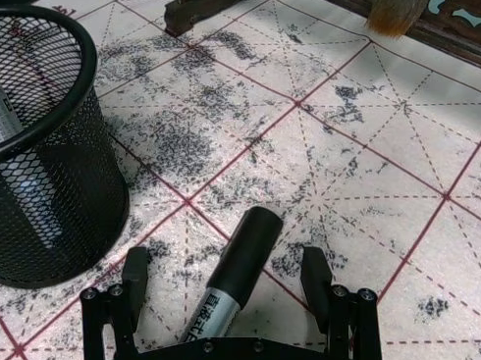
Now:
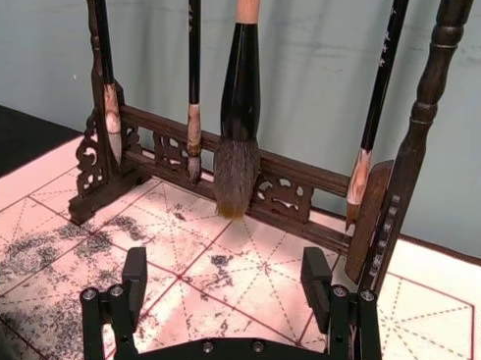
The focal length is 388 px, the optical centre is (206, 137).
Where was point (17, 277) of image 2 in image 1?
[110, 82]
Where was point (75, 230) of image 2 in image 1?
[171, 41]
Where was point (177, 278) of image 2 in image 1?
[295, 104]
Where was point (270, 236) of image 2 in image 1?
[411, 73]
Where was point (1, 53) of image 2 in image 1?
out of view
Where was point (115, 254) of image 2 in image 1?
[219, 71]
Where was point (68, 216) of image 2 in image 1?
[162, 25]
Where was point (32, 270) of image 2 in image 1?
[126, 77]
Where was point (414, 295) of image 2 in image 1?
out of view
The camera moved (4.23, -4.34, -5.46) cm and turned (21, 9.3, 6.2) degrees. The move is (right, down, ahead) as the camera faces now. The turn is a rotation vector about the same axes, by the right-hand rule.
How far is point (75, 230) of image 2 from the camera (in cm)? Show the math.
Match in image 1: (171, 41)
Lens distortion: small
Corrected for the turn = (171, 41) rotated by (-21, -9.3, -6.2) degrees = (104, 193)
Shift in y = 193 - 230 = -37 px
Pixels from centre = 193 - 137 = 56 px
Depth = (focal length * move down - pixels from centre * move ahead) / shift = (388 * (-4.34) - 56 * (-5.46)) / (-37) = (-1683.92 - (-305.76)) / (-37) = -1378.16 / (-37) = 37.2 cm
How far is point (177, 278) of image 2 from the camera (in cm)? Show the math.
Match in image 1: (295, 104)
Lens distortion: small
Corrected for the turn = (295, 104) rotated by (-21, -9.3, -6.2) degrees = (236, 242)
Shift in x = 236 - 177 = 59 px
Pixels from centre = 236 - 206 = 30 px
Depth = (focal length * move right - pixels from centre * move ahead) / shift = (388 * 4.23 - 30 * (-5.46)) / 59 = (1641.24 - (-163.8)) / 59 = 1805.04 / 59 = 30.6 cm
